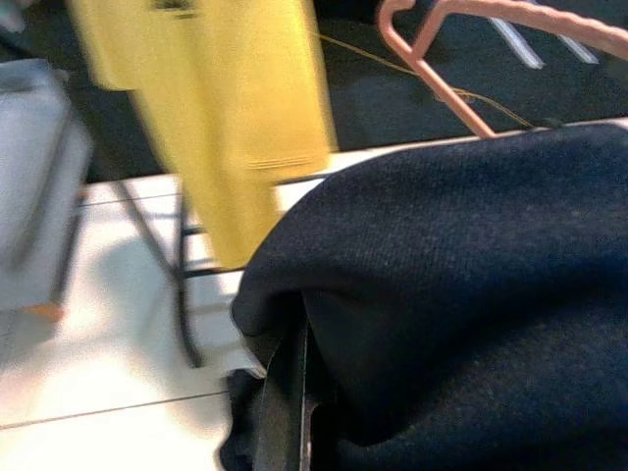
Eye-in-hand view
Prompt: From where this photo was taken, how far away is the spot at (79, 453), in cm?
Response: 73.5 centimetres

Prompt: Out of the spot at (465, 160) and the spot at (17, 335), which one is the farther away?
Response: the spot at (17, 335)

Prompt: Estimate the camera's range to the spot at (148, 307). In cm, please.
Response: 88.8 centimetres

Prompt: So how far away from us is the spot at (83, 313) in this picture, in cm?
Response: 88.4 centimetres

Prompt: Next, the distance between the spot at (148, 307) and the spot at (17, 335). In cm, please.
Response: 28.3 centimetres

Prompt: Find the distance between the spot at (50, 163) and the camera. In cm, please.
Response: 74.9 centimetres

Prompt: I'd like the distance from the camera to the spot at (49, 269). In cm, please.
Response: 74.6 centimetres

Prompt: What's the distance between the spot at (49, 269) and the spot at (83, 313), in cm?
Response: 17.9 centimetres

